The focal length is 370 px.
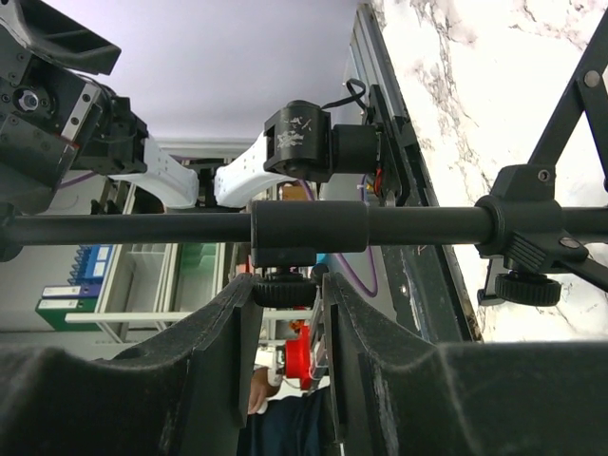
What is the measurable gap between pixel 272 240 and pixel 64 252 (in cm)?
262.0

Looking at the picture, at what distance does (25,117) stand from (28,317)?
233.1 cm

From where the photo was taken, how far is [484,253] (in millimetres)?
140

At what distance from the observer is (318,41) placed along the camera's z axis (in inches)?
25.82

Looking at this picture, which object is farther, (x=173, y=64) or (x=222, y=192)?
(x=173, y=64)

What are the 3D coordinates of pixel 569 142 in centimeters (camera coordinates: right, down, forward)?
(13.4, -4.4, 18.7)

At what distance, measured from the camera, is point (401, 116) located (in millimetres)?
428

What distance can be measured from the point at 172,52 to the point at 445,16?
510 mm

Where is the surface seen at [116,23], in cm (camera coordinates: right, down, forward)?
(-31.5, -34.2, 61.0)

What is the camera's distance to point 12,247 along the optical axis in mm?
120

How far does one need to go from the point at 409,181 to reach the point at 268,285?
0.303 meters

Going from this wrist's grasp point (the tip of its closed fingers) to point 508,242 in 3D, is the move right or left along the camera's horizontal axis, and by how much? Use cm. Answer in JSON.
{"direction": "right", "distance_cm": 7.8}

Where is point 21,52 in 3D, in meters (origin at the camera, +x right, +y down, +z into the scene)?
(-0.204, -0.126, 0.263)

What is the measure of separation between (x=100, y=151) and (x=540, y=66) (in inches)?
15.76

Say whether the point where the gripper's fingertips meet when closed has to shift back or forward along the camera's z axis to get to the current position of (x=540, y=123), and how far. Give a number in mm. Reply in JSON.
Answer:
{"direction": "forward", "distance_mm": 59}

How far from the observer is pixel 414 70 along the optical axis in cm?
38.4

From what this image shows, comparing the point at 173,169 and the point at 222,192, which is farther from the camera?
the point at 222,192

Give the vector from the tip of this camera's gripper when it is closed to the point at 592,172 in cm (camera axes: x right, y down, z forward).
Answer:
(14.1, -4.7, 2.5)

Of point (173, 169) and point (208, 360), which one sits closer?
point (208, 360)

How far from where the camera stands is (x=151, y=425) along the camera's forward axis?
5.1 centimetres

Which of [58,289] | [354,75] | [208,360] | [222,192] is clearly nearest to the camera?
[208,360]

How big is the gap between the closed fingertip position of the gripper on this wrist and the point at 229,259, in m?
2.625

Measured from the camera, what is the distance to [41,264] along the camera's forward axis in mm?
2220

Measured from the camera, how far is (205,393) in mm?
66

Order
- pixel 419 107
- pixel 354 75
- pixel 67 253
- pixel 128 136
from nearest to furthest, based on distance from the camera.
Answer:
pixel 419 107 → pixel 128 136 → pixel 354 75 → pixel 67 253

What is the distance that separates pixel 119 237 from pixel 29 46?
0.521 ft

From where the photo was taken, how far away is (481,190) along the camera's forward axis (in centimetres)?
26.6
